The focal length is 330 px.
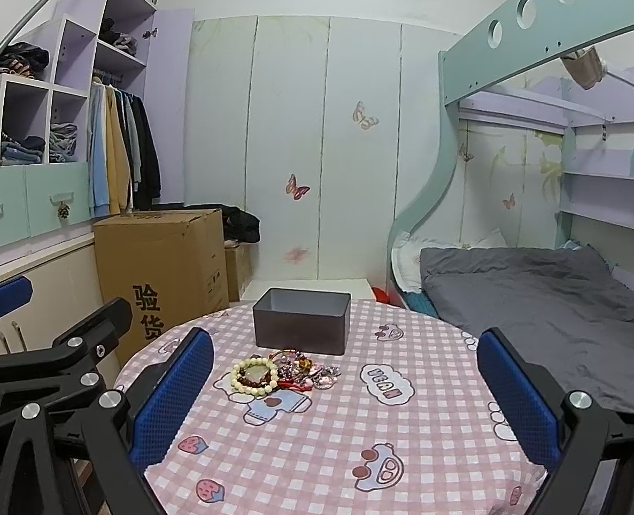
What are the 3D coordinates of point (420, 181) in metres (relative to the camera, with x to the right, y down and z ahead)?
(0.551, -0.405, 1.667)

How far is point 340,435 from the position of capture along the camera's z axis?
12.68 inches

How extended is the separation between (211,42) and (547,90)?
6.628ft

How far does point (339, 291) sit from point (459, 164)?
36.92 inches

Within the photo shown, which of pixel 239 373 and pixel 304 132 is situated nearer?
pixel 239 373

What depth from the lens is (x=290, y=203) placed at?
1.706 m

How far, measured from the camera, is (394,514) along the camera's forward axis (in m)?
0.214

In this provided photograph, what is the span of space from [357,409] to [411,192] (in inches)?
58.74

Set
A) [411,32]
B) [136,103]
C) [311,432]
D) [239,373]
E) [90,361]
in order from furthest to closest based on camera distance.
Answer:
[411,32], [136,103], [239,373], [311,432], [90,361]

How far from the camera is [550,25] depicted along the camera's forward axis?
1.893 ft

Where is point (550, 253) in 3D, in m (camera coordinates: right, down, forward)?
(1.198, -0.002, 1.397)

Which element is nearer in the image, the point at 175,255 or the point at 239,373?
the point at 239,373

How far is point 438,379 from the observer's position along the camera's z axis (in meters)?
0.410

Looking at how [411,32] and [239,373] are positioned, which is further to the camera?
[411,32]

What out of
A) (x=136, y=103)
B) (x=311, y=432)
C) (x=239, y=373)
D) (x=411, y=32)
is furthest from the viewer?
(x=411, y=32)

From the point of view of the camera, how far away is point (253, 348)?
50.8 cm

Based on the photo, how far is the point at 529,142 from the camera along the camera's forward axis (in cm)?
157.7

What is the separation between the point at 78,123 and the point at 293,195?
113.1 cm

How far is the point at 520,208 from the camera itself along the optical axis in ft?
5.506

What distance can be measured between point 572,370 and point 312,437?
2.463ft

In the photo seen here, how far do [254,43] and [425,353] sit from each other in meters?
1.711

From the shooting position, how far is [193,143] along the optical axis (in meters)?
1.617

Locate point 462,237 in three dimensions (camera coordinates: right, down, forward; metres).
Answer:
(0.816, -0.105, 1.731)
